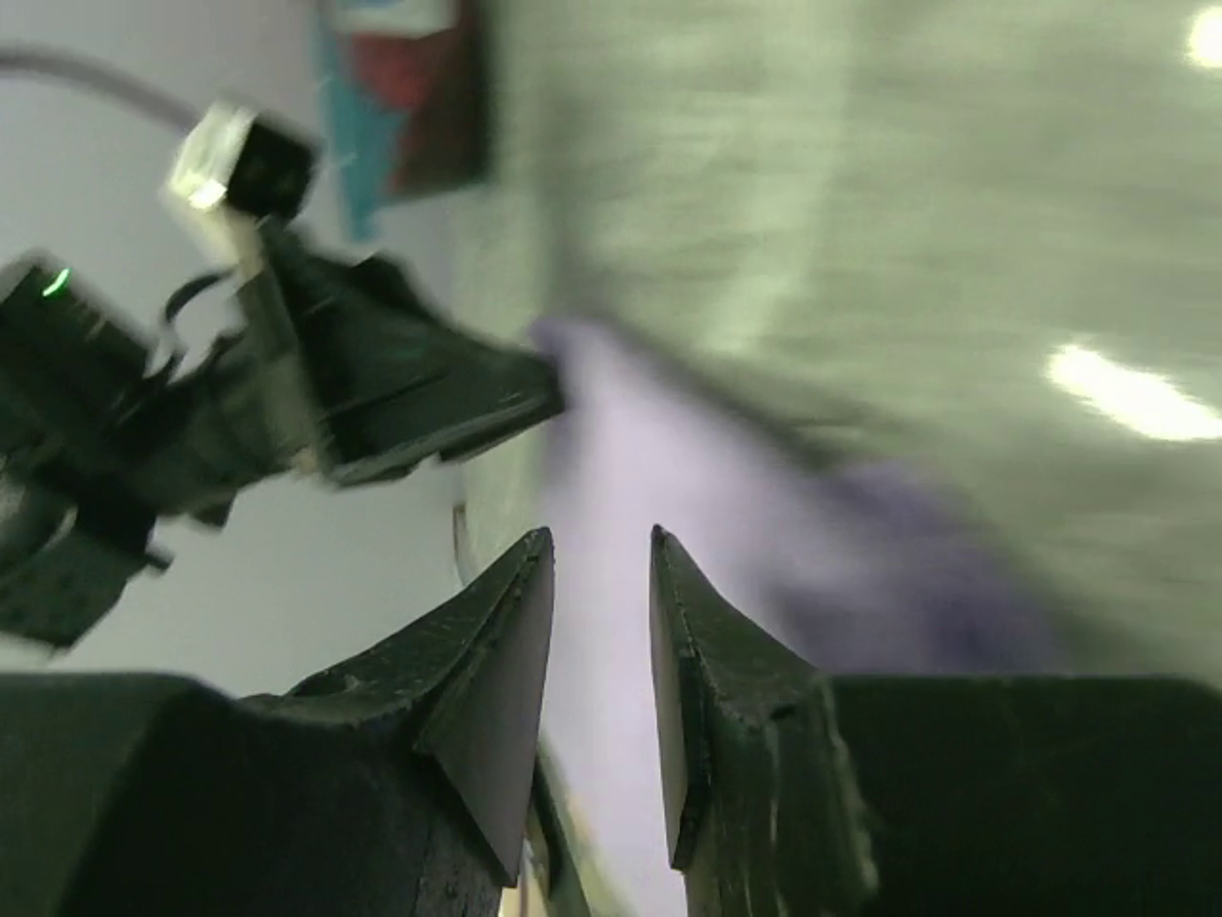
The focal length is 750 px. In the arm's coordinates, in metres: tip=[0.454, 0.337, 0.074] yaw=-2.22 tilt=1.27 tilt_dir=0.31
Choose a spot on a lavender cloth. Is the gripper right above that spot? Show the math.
Lavender cloth: at (846, 562)
Going straight down, the gripper lands at: (842, 511)
Offset right in the picture ≈ 0.003 m
Offset up in the picture ≈ -0.012 m
Picture right, in the arm's axes = (cos(yaw), sin(yaw)) = (cos(-2.22), sin(-2.22)) = (-0.605, -0.797)
Picture up, in the arm's axes = (-sin(yaw), cos(yaw)) = (0.797, -0.605)
Move = offset right × picture right + offset up × picture up = 0.003 × (-0.605, -0.797) + (-0.012) × (0.797, -0.605) = (-0.011, 0.005) m
Target = tip + move = (0.454, 0.337) + (-0.011, 0.005) = (0.443, 0.342) m
Length of the move = √((-0.011)² + 0.005²) = 0.012 m
Lined up (within 0.02 m)? 0.012 < 0.02, so yes
